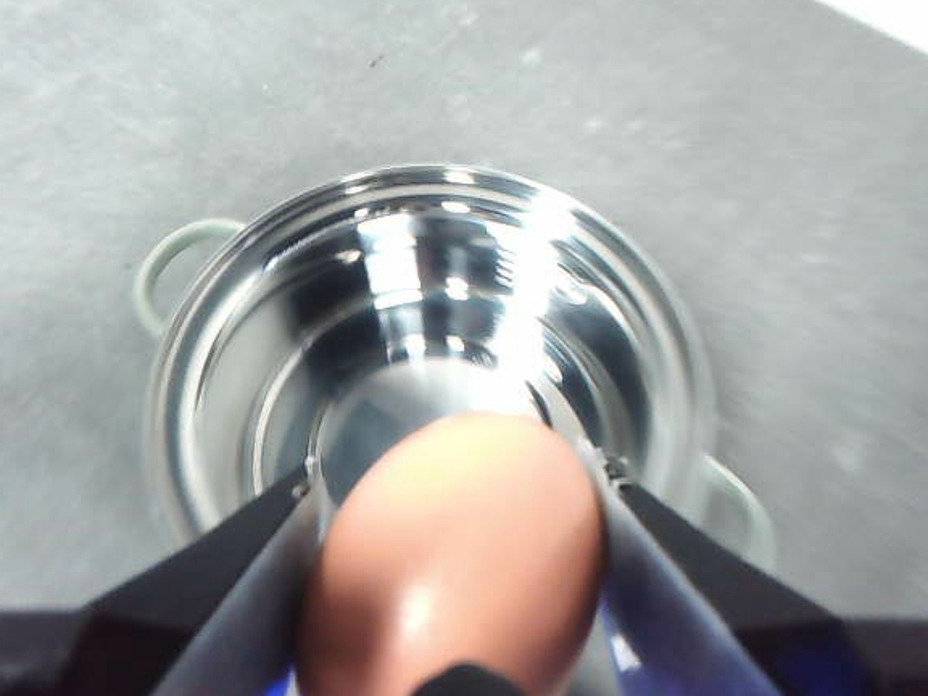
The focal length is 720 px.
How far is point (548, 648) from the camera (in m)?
0.09
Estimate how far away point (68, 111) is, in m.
0.55
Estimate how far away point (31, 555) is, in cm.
41.0
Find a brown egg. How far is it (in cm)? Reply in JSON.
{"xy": [461, 556], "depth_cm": 9.4}
